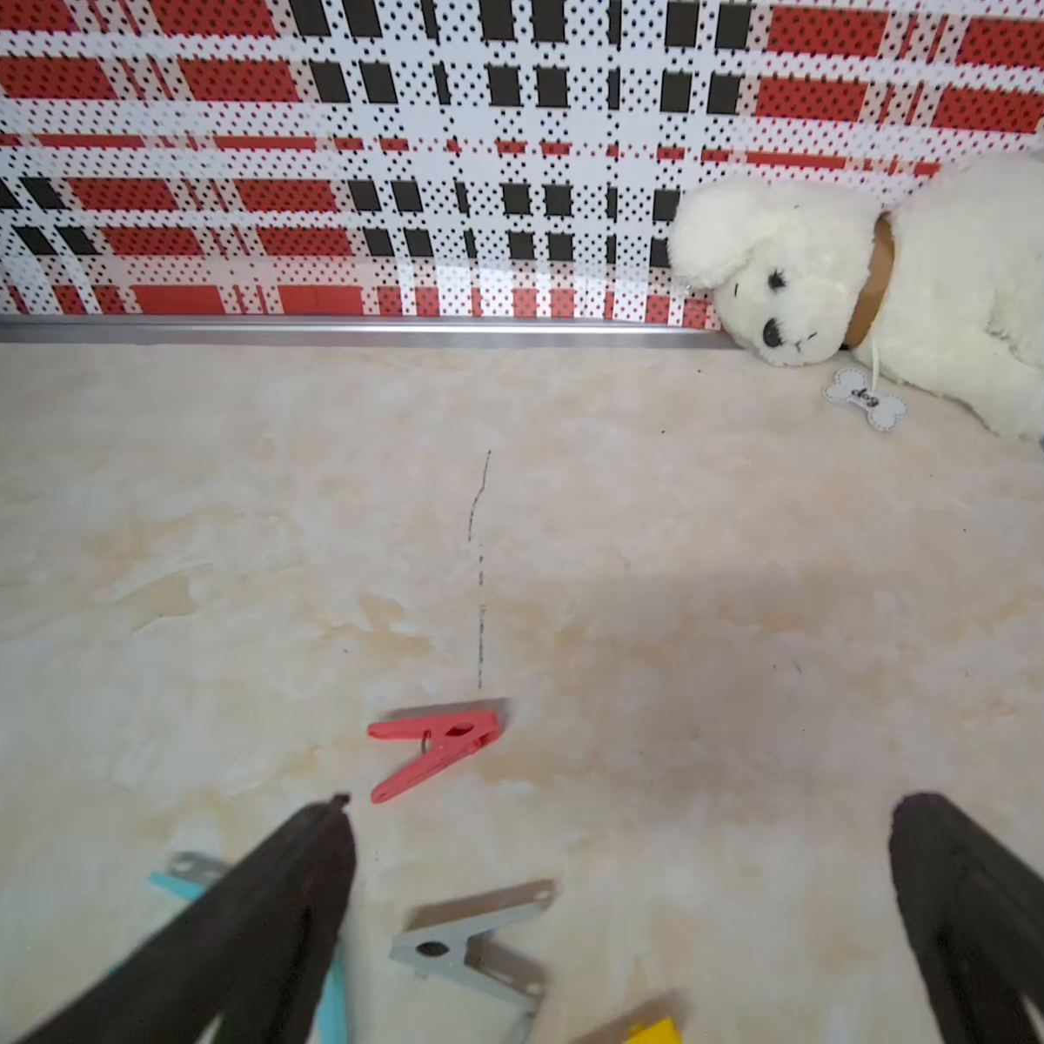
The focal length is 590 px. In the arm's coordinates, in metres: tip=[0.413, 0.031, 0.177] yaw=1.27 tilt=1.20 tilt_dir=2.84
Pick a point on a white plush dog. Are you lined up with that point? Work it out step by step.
White plush dog: pixel (989, 270)
Where the gripper would land if it went straight down: (617, 984)
Offset right in the picture ≈ 0.223 m
Offset up in the picture ≈ 0.321 m
Picture right, in the arm's axes = (cos(yaw), sin(yaw)) = (cos(1.27), sin(1.27)) = (0.296, 0.955)
Picture up, in the arm's axes = (-sin(yaw), cos(yaw)) = (-0.955, 0.296)
Move = offset right * picture right + offset up * picture up = 0.223 * (0.296, 0.955) + 0.321 * (-0.955, 0.296) = (-0.241, 0.308) m
Target = tip + move = (0.413, 0.031) + (-0.241, 0.308) = (0.172, 0.339) m
Length of the move = sqrt((-0.241)^2 + 0.308^2) = 0.391 m
Lined up (within 0.02 m)? 0.391 >= 0.02, so no
